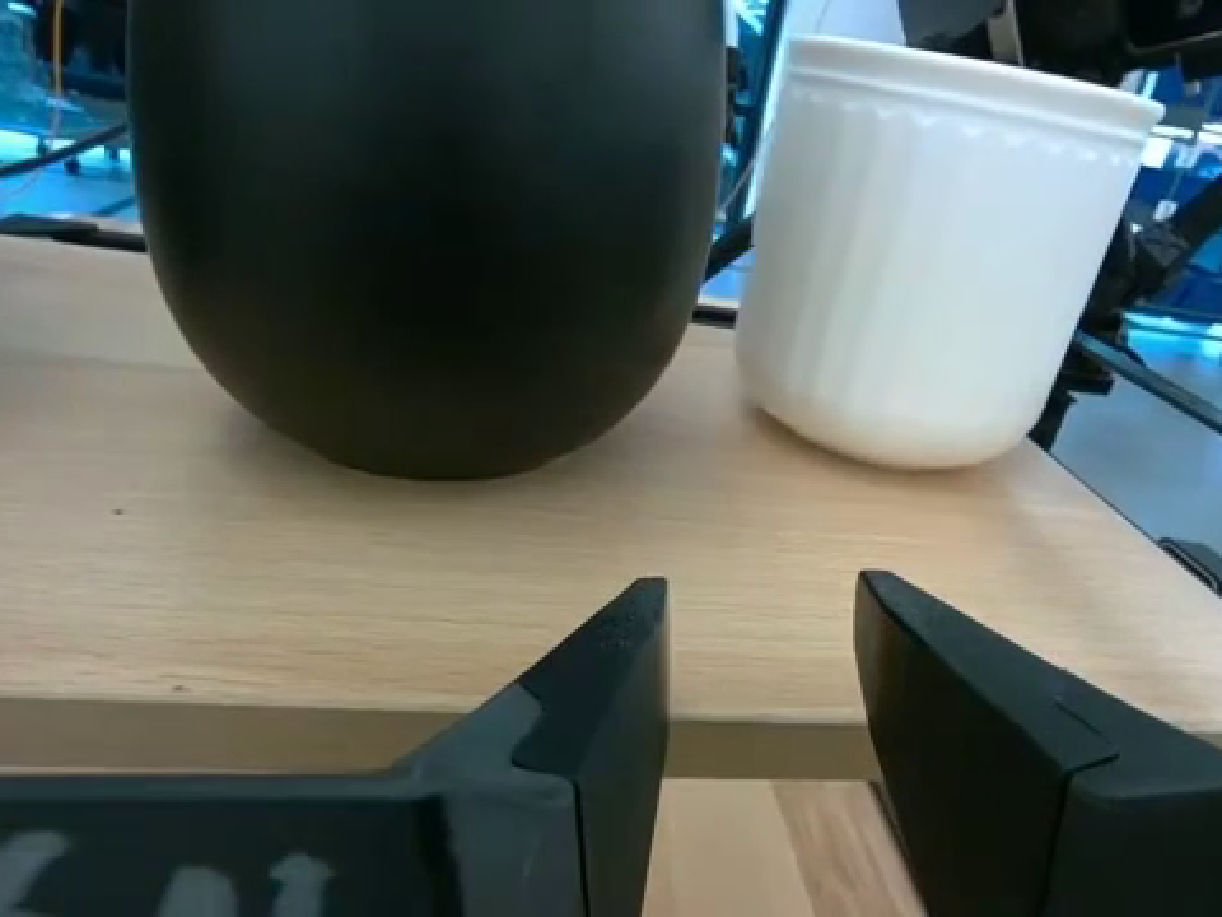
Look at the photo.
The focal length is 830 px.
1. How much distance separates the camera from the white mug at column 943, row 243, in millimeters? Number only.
157
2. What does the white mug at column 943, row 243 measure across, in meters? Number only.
0.072
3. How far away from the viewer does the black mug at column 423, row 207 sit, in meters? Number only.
0.124
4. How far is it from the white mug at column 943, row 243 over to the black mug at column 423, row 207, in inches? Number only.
3.7
